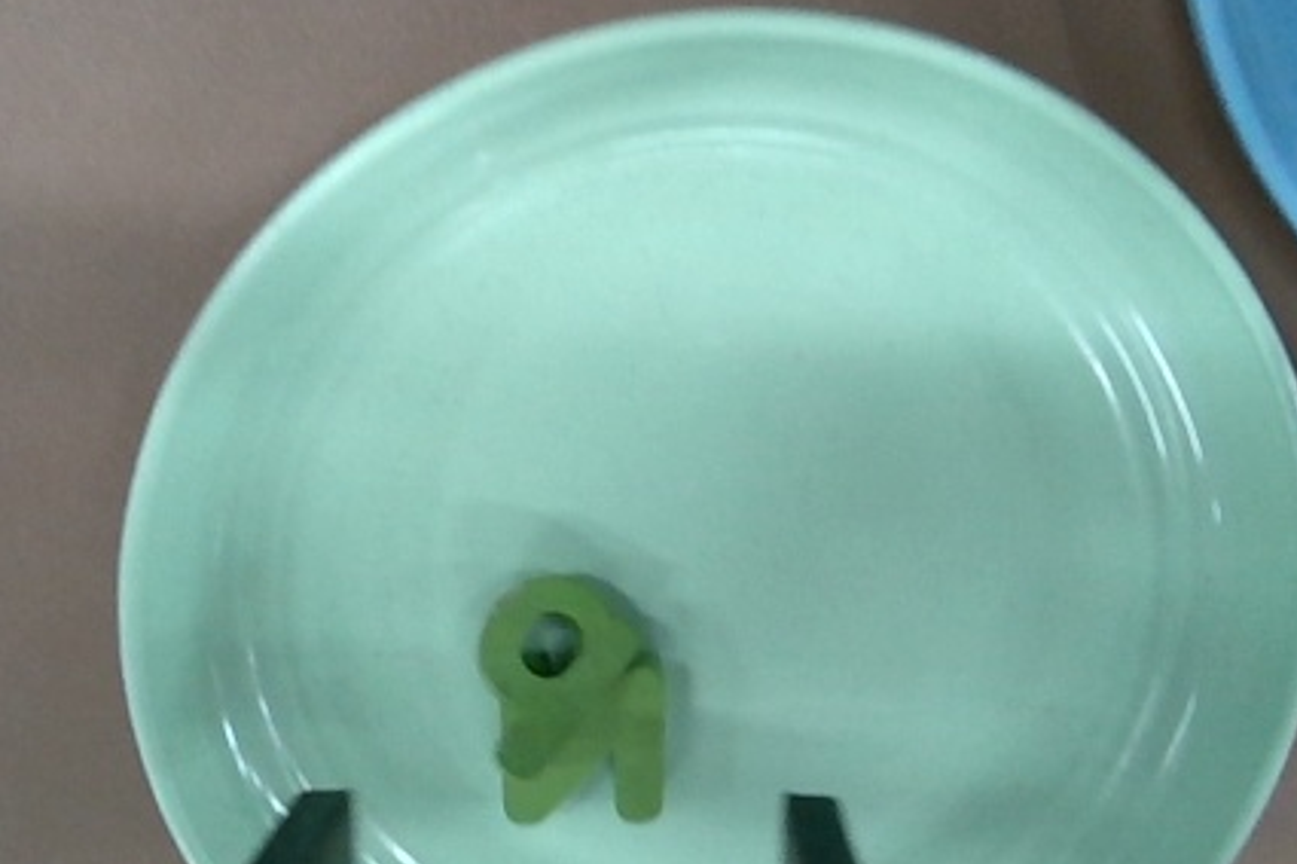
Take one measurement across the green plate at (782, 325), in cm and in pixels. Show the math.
Physical span ≈ 19.4 cm
Opposite edges: (160, 795), (1264, 320)
Apparent span = √((1264 − 160)² + (795 − 320)²) = 1202 px
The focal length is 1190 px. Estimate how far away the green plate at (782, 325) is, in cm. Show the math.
Distance = focal length × physical span ÷ apparent span = 1190 × 19.4 ÷ 1202 = 19.2 cm
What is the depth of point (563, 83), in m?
0.17
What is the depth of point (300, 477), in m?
0.20
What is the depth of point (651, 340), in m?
0.20
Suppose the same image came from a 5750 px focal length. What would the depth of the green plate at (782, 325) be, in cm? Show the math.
Distance = focal length × physical span ÷ apparent span = 5750 × 19.4 ÷ 1202 = 92.8 cm
